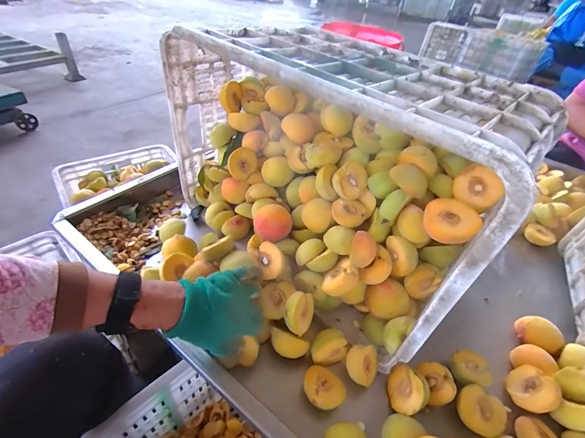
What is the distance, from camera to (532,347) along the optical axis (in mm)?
477

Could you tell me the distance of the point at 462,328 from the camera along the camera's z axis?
1.803 feet

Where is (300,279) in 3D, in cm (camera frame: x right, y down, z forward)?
(1.2, 9.5, 46.9)

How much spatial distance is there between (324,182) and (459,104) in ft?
0.712

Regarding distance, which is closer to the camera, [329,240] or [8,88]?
[329,240]

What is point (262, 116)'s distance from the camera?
57.5 centimetres

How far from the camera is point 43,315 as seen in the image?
272mm

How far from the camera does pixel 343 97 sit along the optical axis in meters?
0.291

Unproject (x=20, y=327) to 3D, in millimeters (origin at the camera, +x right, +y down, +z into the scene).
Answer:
(-241, 96, 264)

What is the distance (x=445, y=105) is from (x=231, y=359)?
418mm

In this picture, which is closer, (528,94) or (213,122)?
(528,94)

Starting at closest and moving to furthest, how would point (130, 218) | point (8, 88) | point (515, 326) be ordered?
1. point (515, 326)
2. point (130, 218)
3. point (8, 88)

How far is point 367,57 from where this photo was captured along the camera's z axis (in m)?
0.444

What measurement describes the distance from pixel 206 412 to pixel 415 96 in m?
0.782

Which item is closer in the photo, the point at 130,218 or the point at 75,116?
the point at 130,218

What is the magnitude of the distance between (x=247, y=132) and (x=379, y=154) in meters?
0.265

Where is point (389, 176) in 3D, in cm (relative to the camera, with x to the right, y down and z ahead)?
(14.2, -6.2, 43.7)

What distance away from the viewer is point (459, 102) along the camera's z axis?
0.331 m

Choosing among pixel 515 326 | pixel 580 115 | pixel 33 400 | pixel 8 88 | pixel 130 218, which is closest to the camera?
pixel 33 400

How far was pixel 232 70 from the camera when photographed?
1.918 feet

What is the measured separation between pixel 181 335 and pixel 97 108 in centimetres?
247.4

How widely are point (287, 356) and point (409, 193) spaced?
28.5 cm

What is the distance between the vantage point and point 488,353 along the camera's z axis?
0.508m
